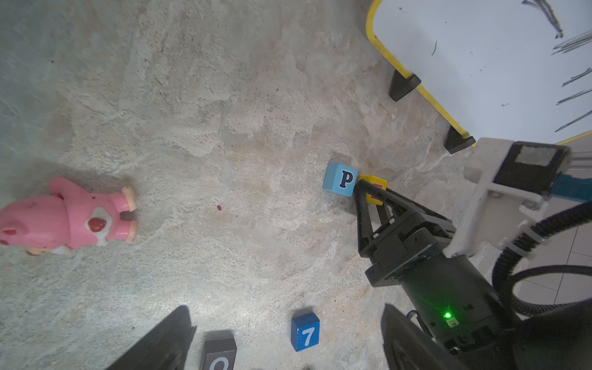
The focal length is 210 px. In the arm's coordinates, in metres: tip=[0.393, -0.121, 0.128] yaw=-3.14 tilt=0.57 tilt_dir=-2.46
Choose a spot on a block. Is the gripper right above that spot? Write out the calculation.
Block: pixel (305, 324)
Going straight down, the gripper lands at: (234, 238)
Gap right in the picture ~ 0.072 m
Gap up in the picture ~ -0.099 m
Picture right, in the arm's axes = (cos(yaw), sin(yaw)) = (cos(-3.14), sin(-3.14)) = (-1.000, -0.002)
Picture up, in the arm's axes = (-sin(yaw), cos(yaw)) = (0.002, -1.000)
Move = gap right * picture right + gap up * picture up = 0.072 * (-1.000, -0.002) + (-0.099) * (0.002, -1.000) = (-0.072, 0.099) m
New position = tip + move = (0.393, -0.121) + (-0.072, 0.099) = (0.321, -0.022) m
Distance to move = sqrt((-0.072)**2 + 0.099**2) = 0.122 m
Lined up (within 0.02 m)? 0.122 >= 0.02, so no
